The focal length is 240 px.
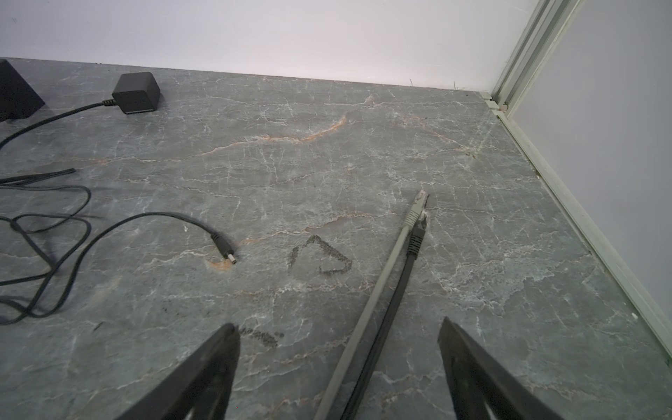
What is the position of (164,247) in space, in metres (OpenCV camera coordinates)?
(-0.138, 0.034, 0.185)

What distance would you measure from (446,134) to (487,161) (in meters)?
0.058

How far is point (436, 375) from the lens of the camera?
0.143 m

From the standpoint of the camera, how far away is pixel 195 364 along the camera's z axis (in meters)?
0.069

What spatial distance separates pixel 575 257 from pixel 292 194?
0.252m

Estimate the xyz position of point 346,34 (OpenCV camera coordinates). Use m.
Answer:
(0.010, -0.239, 0.361)

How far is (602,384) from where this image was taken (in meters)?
0.146

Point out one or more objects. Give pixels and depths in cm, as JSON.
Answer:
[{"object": "loose barrel plug", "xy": [225, 250], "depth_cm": 18.3}]

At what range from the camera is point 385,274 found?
0.567ft

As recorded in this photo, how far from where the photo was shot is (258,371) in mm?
140

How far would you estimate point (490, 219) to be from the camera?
0.723 feet

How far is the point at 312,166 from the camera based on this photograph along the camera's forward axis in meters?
0.251

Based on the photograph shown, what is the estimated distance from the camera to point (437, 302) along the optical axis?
0.171 meters

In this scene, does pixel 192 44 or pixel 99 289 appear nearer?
pixel 99 289

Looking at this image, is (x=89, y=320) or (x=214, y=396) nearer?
(x=214, y=396)

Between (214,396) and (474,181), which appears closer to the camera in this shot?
(214,396)

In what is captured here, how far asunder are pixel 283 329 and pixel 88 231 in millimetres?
178

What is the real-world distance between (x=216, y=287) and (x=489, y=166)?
0.957 ft
